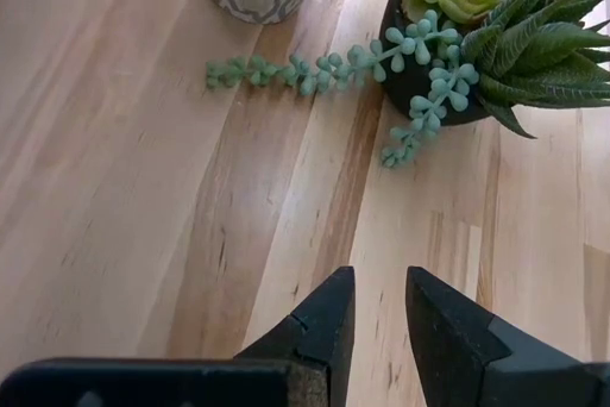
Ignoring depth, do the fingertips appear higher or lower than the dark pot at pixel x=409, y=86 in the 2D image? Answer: Lower
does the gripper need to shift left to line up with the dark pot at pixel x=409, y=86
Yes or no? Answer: No
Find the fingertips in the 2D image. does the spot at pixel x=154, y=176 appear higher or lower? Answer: Higher
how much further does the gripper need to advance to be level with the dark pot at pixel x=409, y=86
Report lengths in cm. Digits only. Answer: 13.4
